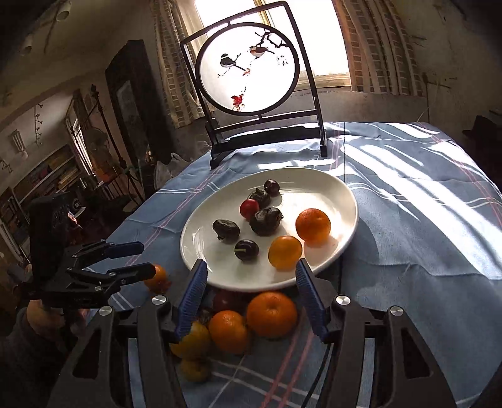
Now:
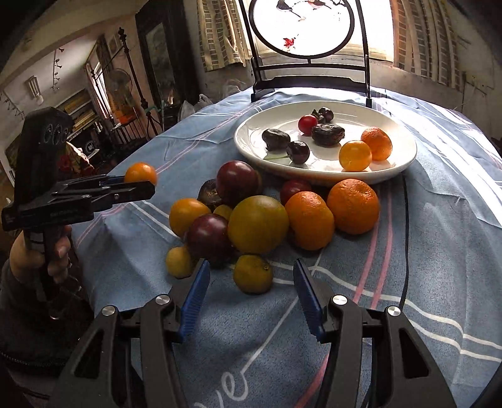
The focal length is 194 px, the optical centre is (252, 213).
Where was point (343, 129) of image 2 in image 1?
[279, 212]
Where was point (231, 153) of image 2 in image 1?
hidden
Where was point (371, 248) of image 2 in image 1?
[289, 349]
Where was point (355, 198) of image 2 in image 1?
[266, 315]
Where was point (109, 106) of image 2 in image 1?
[90, 163]
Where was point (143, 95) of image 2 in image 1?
[120, 154]
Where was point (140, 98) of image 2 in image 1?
[118, 157]
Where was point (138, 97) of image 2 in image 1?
[116, 156]
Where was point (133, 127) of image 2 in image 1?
[116, 184]
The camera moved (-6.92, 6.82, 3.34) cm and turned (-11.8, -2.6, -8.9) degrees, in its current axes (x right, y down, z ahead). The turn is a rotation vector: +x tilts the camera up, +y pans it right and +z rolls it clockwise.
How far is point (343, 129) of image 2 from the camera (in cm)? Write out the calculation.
In image 1: (279, 212)
Lens distortion: too large to triangulate
Estimated depth: about 22.4 cm
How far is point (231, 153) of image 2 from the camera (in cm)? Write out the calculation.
In image 1: hidden, so can't triangulate
Estimated depth: about 27.7 cm
